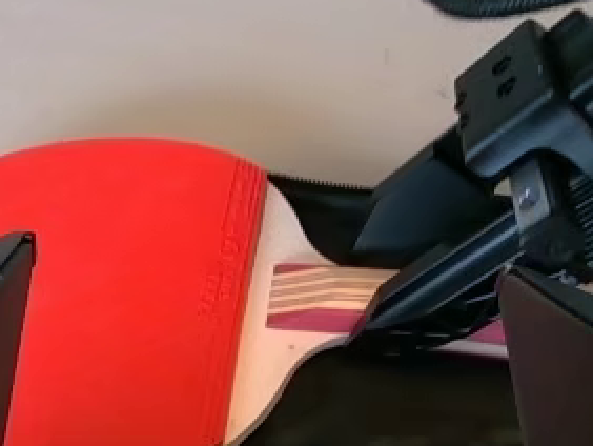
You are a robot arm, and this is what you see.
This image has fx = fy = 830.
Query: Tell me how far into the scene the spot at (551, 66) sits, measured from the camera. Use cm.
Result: Approximately 23.0 cm.
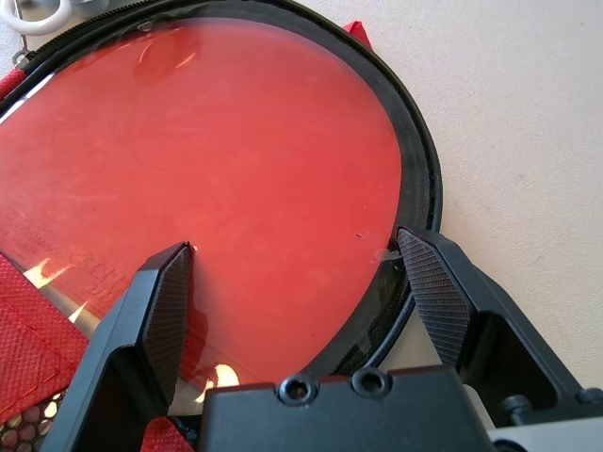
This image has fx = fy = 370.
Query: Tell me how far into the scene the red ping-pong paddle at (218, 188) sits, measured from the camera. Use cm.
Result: Approximately 14.0 cm.
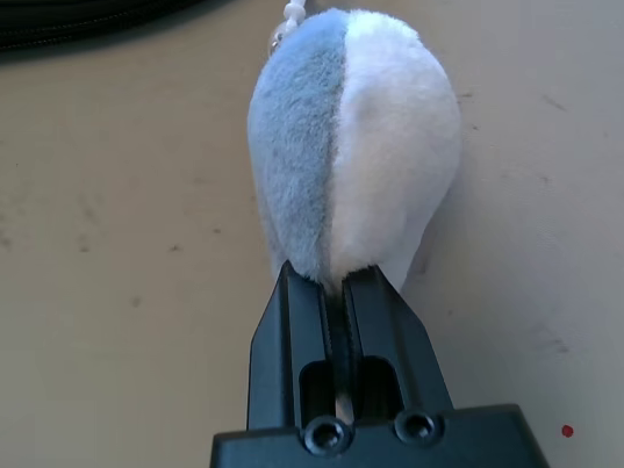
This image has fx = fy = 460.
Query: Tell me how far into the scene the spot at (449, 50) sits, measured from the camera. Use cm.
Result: Approximately 15.8 cm.
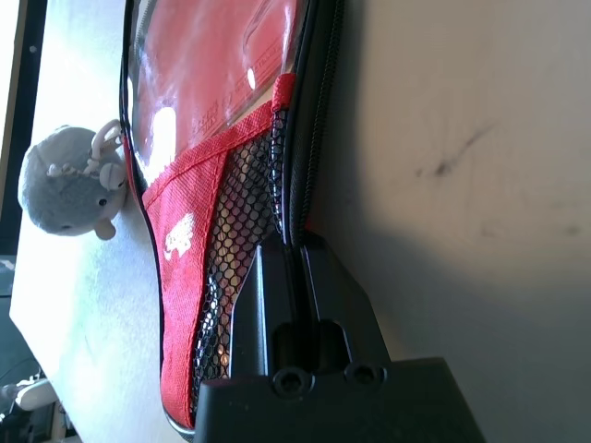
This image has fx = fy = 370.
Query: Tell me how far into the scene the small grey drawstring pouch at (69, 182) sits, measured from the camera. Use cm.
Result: Approximately 23.8 cm.
